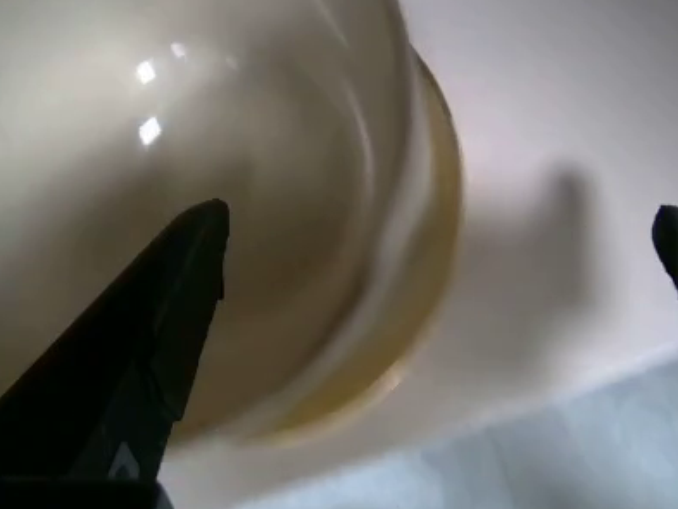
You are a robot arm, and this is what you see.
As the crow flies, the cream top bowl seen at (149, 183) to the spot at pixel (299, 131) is 5.3 cm.
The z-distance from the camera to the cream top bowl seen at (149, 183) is 19.3 cm.
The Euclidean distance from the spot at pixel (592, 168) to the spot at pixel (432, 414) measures 9.9 cm.
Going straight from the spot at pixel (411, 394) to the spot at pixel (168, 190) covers 10.8 cm.
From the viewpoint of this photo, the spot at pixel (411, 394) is 19.8 cm away.
